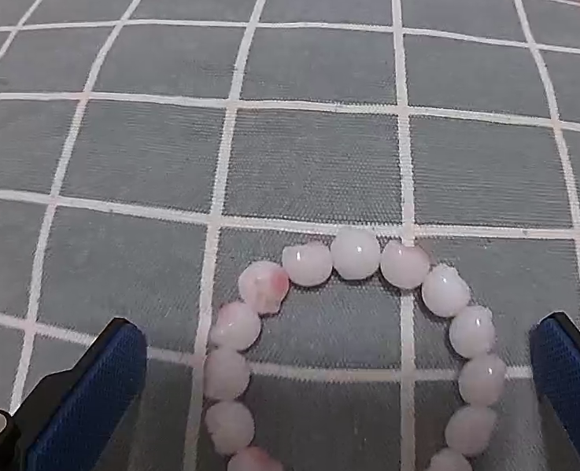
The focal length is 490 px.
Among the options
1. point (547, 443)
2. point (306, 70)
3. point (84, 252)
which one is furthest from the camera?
point (306, 70)

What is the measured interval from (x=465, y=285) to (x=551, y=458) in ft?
0.16

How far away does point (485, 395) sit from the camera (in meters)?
0.10

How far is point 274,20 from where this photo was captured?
15.4 centimetres

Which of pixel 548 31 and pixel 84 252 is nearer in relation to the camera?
pixel 84 252

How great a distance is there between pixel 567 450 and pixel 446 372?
3.8cm

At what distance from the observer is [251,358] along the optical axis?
11.0cm

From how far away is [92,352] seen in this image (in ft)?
0.31

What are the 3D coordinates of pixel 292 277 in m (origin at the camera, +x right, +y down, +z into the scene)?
(0.000, 0.010, 0.115)

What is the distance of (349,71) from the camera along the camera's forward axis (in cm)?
14.2

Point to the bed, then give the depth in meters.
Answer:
[341,53], 0.146 meters

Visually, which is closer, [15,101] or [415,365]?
[415,365]

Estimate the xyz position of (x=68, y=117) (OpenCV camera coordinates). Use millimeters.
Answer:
(-71, -36, 139)

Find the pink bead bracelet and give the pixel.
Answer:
[353,388]

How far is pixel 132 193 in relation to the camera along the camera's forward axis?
128mm

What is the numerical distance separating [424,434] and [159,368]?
0.06m

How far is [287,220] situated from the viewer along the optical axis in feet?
0.40

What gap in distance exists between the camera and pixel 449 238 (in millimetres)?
118
